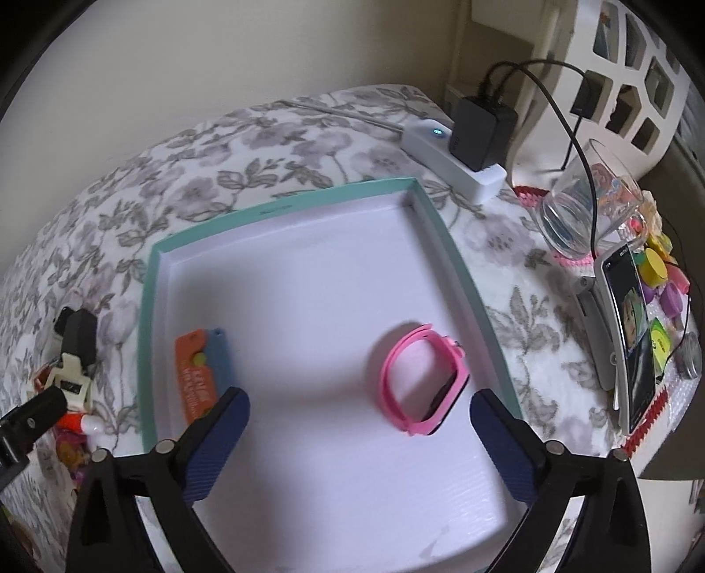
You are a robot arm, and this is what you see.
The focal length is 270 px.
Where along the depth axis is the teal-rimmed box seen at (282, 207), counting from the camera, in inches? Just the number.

7.6

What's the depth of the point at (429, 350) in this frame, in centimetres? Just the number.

17.1

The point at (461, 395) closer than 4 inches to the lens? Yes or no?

no

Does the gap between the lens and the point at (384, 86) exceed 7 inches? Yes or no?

yes

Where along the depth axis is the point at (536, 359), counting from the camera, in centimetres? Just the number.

16.8

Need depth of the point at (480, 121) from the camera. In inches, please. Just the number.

6.4

